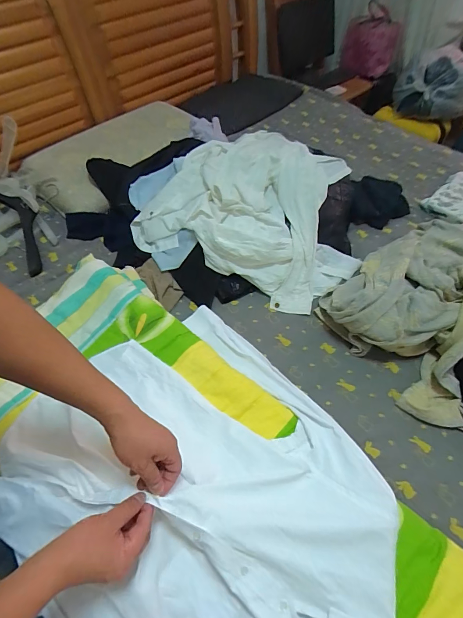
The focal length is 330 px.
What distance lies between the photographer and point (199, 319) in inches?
33.50

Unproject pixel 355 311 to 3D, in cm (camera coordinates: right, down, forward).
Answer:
(28.1, 0.5, 74.2)

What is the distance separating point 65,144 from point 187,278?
87.1cm

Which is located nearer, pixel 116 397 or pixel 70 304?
pixel 116 397

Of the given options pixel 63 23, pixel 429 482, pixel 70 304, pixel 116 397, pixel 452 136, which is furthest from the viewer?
pixel 452 136

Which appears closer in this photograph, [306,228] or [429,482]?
[429,482]

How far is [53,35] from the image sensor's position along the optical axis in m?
1.331

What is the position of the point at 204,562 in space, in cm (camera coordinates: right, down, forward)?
(-4.0, 37.2, 48.0)

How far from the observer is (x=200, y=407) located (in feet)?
2.018

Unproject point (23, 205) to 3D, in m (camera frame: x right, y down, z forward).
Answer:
(-0.702, -0.350, 1.103)

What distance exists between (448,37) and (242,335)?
7.454ft

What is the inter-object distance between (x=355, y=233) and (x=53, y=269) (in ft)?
3.270

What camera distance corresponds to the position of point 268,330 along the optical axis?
87.1 centimetres

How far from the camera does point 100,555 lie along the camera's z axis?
1.230ft

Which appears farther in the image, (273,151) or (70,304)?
(273,151)

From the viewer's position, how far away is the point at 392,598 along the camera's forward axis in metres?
0.463

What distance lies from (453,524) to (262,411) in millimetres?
412

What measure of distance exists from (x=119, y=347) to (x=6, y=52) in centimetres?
175.3

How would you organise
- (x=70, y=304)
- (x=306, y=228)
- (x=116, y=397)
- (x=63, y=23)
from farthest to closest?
(x=63, y=23), (x=306, y=228), (x=70, y=304), (x=116, y=397)

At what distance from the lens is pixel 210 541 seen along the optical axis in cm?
44.5

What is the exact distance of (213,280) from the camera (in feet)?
3.148

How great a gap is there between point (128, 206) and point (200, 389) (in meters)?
0.773

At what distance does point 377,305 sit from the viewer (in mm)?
741
